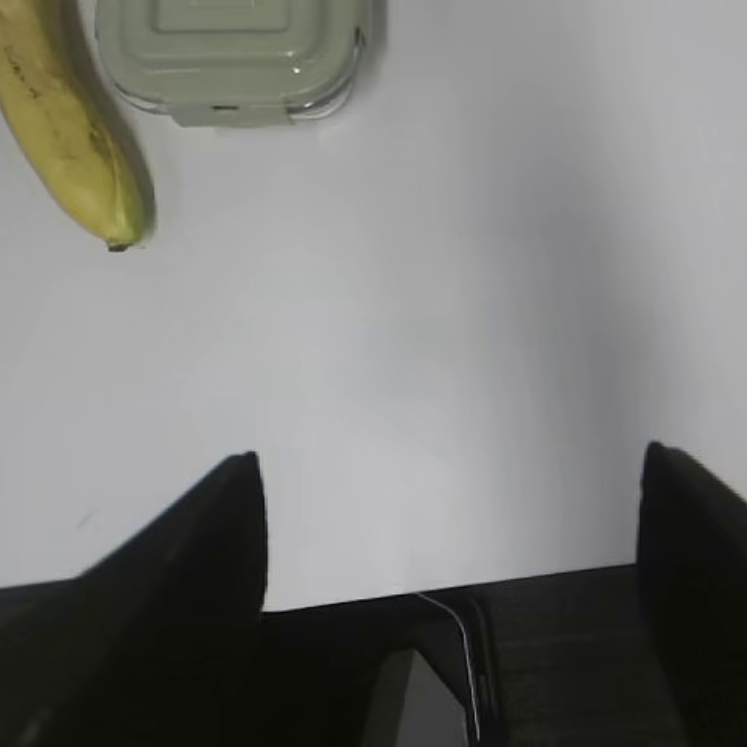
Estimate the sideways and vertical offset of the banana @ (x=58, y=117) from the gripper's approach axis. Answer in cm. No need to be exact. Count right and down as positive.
(-16, -3)
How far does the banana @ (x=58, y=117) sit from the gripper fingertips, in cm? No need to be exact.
28
